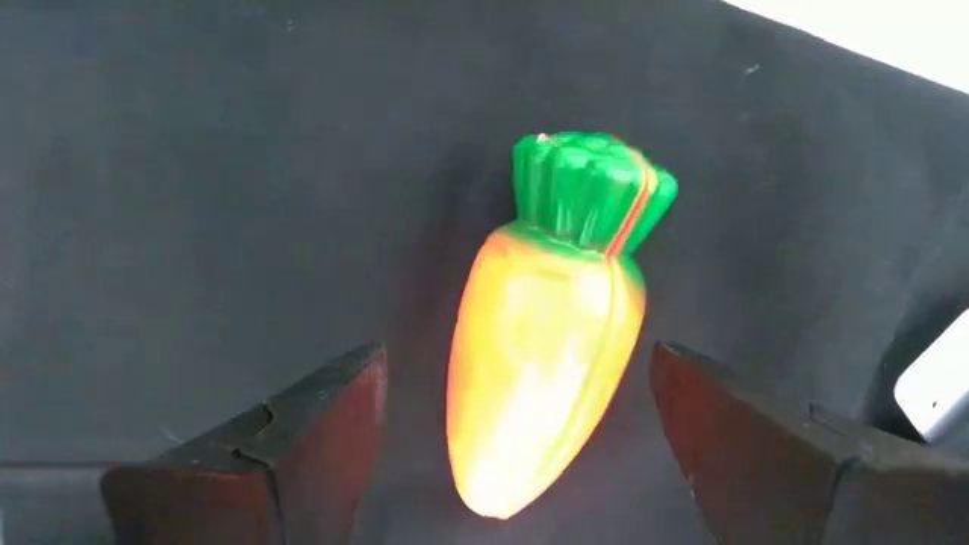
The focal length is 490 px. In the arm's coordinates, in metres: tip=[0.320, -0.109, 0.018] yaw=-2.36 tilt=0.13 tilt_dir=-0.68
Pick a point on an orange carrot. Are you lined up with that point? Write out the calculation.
Orange carrot: at (548, 333)
Where the gripper would land: (528, 359)
Gap right in the picture ≈ 0.004 m
Gap up in the picture ≈ 0.009 m
Picture right, in the arm's axes = (cos(yaw), sin(yaw)) = (cos(-2.36), sin(-2.36)) = (-0.710, -0.704)
Picture up, in the arm's axes = (-sin(yaw), cos(yaw)) = (0.704, -0.710)
Move = gap right × picture right + gap up × picture up = 0.004 × (-0.710, -0.704) + 0.009 × (0.704, -0.710) = (0.003, -0.009) m
Goal = tip + move = (0.320, -0.109) + (0.003, -0.009) = (0.323, -0.118) m
Distance to move = √(0.003² + (-0.009)²) = 0.009 m
Lined up (within 0.02 m)? 0.009 < 0.02, so yes
